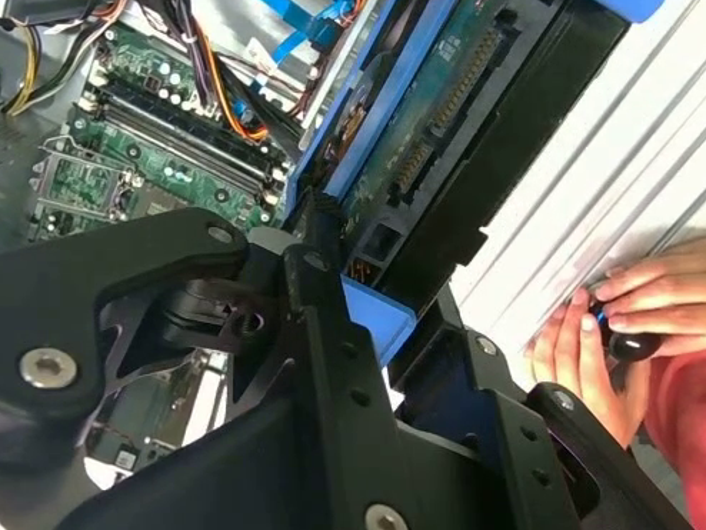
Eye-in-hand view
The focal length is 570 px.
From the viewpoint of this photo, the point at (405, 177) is 12.5 centimeters away.
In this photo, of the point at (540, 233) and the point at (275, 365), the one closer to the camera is the point at (275, 365).
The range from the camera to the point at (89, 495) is 6.7 centimeters.
